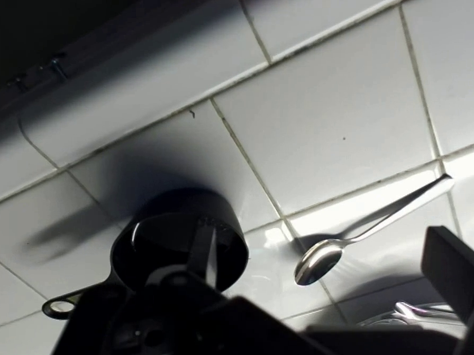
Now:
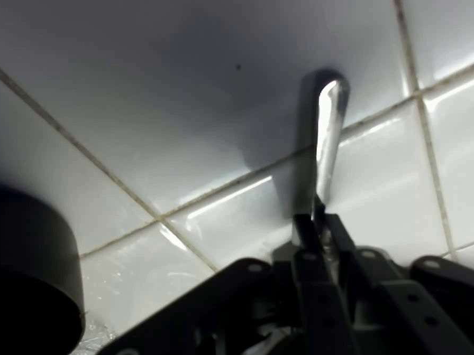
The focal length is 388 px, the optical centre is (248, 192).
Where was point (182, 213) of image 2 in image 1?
[296, 216]
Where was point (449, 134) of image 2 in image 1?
[460, 183]
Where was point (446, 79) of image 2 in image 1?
[456, 151]
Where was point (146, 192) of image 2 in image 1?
[281, 200]
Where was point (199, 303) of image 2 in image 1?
on the gripper
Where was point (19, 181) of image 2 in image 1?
[218, 187]
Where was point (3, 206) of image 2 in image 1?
[212, 198]
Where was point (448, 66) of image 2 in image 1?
[456, 145]
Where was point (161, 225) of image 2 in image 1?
[282, 222]
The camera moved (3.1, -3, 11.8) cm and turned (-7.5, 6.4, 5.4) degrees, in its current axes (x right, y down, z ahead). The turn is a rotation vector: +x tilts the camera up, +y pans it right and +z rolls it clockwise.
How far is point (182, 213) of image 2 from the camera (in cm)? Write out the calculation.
In image 1: (296, 216)
Lens distortion: small
With the camera's turn undone = (296, 216) rotated by (7.5, -6.4, -5.4) degrees = (252, 163)
Disparity in x = 252 - 182 = 70 px
Pixels from centre = 252 - 248 = 4 px
Depth = (focal length · move right - pixels from centre · move ahead) / disparity = (388 · 3.1 - 4 · 11.8) / 70 = (1202.8 - 47.2) / 70 = 1155.6 / 70 = 16.5 cm
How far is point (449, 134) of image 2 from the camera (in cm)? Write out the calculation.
In image 1: (460, 183)
Lens distortion: small
With the camera's turn undone = (460, 183) rotated by (7.5, -6.4, -5.4) degrees = (405, 116)
Disparity in x = 405 - 449 = -44 px
Pixels from centre = 405 - 248 = 157 px
Depth = (focal length · move right - pixels from centre · move ahead) / disparity = (388 · 3.1 - 157 · 11.8) / (-44) = (1202.8 - 1852.6) / (-44) = -649.8 / (-44) = 14.8 cm
